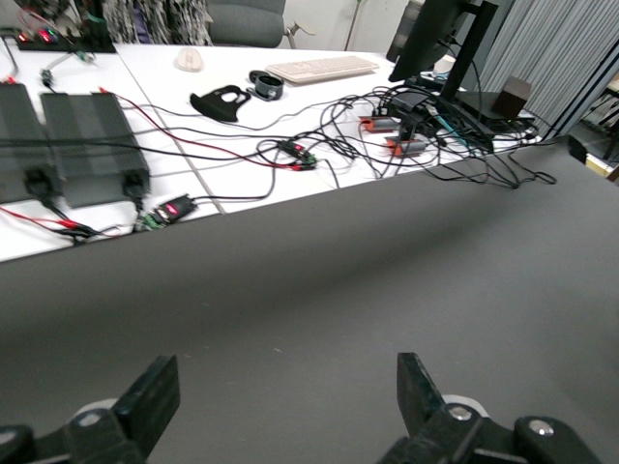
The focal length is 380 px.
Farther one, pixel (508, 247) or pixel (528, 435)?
pixel (508, 247)
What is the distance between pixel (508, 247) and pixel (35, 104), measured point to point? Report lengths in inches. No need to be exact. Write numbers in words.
thirty-seven inches
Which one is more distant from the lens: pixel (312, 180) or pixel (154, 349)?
pixel (312, 180)
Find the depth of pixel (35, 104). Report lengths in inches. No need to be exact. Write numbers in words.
twenty-seven inches
